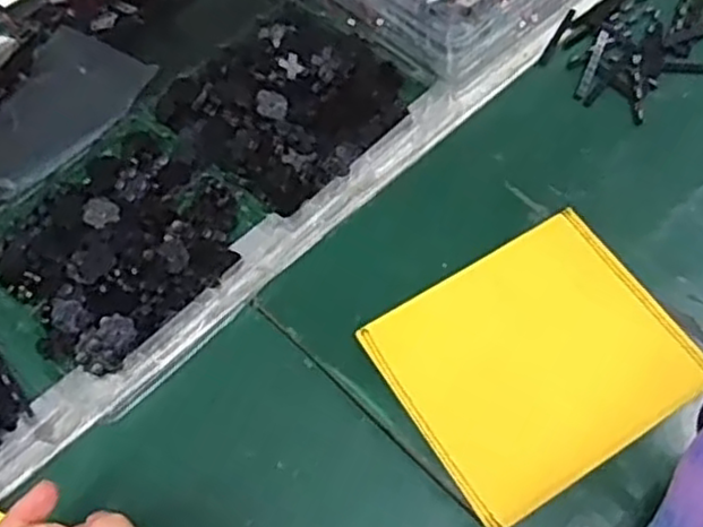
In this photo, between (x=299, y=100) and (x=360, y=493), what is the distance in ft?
0.93

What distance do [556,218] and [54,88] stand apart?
388 mm

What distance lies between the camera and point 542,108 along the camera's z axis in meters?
0.57

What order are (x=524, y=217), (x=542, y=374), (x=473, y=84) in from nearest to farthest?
(x=542, y=374)
(x=524, y=217)
(x=473, y=84)

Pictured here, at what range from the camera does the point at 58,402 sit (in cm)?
48.9

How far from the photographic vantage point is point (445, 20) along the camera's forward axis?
55.0 cm

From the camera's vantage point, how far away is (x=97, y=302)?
0.49m

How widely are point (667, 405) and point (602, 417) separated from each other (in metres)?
0.04

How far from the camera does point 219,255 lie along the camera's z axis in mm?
530

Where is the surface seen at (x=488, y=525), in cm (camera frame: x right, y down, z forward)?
(7.8, 14.9, 42.0)

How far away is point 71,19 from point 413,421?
0.42 meters

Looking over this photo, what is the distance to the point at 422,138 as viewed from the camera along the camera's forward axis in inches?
22.46

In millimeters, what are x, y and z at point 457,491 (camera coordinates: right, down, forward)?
(62, 133, 434)

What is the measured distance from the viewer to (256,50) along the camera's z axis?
60.4 centimetres

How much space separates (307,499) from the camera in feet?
1.47

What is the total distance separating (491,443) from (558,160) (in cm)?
21.7

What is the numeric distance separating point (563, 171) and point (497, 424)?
19.5 cm

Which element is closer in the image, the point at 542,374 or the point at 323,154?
the point at 542,374

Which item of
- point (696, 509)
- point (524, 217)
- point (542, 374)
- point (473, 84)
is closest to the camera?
point (696, 509)

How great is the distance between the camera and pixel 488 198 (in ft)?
1.76

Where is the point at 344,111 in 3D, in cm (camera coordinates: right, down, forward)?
(-0.3, -10.9, 57.3)

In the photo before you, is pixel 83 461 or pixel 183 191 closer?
pixel 83 461

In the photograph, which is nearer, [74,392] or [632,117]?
[74,392]
